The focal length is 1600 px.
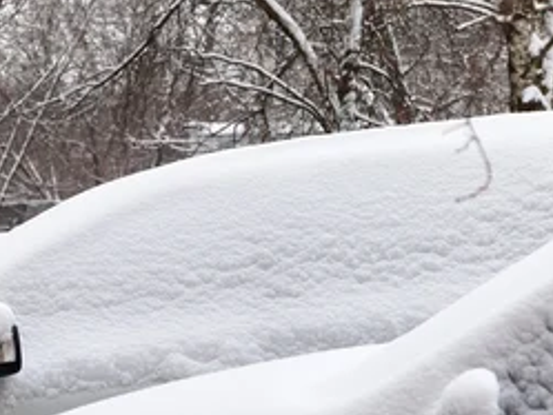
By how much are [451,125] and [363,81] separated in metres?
11.0

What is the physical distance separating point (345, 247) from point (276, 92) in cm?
1275

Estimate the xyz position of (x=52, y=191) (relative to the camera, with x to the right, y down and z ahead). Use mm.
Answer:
(-7341, -518, 52032)

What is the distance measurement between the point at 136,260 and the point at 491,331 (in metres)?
2.32

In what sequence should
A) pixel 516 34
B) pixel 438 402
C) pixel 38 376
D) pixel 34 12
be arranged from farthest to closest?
1. pixel 34 12
2. pixel 516 34
3. pixel 38 376
4. pixel 438 402

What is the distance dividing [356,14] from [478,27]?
1.59 metres

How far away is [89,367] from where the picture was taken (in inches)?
198

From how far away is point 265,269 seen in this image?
17.3 ft

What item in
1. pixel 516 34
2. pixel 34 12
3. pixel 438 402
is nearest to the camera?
pixel 438 402

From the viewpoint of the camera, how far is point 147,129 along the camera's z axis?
1831 centimetres

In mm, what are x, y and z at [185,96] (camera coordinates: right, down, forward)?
(-1006, -1228, 17677)

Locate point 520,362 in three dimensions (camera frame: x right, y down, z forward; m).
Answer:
(0.47, 0.30, 3.14)

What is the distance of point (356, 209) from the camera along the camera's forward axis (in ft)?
17.7

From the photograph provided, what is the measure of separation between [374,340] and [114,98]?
13.0 meters

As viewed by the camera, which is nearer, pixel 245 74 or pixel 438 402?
pixel 438 402

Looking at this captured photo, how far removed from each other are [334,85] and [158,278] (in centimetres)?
1167

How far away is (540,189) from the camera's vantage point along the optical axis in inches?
213

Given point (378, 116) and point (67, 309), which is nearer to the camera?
point (67, 309)

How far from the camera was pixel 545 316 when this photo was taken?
317 centimetres

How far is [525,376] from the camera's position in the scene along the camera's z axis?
3128 millimetres

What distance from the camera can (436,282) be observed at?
5.26m

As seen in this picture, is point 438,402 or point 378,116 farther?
point 378,116

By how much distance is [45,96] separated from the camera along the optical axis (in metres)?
21.0
